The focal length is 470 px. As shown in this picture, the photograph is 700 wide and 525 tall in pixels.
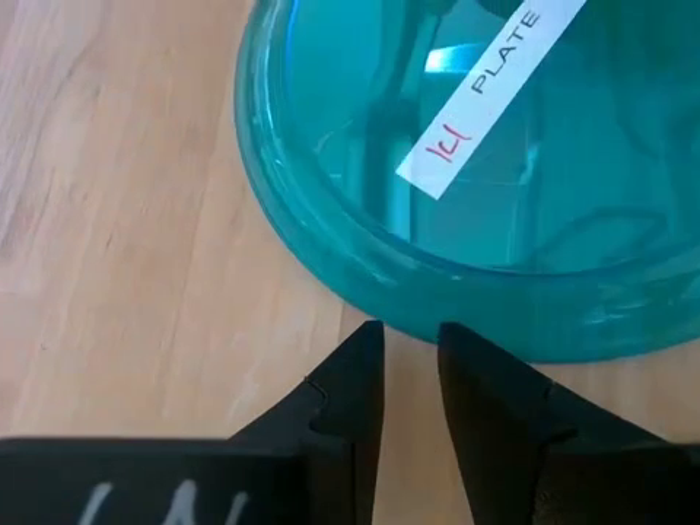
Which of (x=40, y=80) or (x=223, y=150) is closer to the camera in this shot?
(x=223, y=150)

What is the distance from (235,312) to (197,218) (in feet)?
0.112

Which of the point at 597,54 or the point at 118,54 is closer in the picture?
the point at 597,54

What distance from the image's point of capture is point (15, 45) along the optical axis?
0.190m

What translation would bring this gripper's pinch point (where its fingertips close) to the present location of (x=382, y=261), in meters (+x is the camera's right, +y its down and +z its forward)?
(-0.006, -0.020, 0.016)

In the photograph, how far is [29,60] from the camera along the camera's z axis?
0.186 meters

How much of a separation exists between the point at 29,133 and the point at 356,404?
6.89 inches

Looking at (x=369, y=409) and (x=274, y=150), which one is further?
(x=274, y=150)

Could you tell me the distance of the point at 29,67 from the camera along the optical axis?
7.30 inches

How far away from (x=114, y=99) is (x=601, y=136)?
0.160 meters

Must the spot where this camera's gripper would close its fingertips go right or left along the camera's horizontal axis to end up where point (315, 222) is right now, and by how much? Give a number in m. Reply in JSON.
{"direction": "left", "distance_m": 0.024}

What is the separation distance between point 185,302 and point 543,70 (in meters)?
0.122

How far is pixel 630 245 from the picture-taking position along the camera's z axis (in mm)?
112

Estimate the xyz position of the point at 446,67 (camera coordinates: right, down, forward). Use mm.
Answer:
(27, -55, 132)

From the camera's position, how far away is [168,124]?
0.536ft

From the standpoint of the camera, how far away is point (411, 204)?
0.412 feet

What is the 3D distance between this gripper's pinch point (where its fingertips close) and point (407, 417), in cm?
2.3

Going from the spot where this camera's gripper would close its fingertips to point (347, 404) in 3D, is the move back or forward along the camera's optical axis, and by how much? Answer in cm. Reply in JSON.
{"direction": "back", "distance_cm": 4.3}

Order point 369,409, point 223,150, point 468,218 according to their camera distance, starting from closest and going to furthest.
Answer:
point 369,409 → point 468,218 → point 223,150

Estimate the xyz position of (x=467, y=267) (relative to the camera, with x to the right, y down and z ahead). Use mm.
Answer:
(30, 1, 119)

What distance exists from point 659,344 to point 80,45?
216mm

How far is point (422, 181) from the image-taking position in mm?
127

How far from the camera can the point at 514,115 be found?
0.126 m

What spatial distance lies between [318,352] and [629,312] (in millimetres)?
80

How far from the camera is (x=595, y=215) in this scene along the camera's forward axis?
116 millimetres

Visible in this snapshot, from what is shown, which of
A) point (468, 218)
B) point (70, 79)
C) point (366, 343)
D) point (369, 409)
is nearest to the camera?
point (369, 409)

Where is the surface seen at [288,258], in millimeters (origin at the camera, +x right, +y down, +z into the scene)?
(-18, -1, 140)
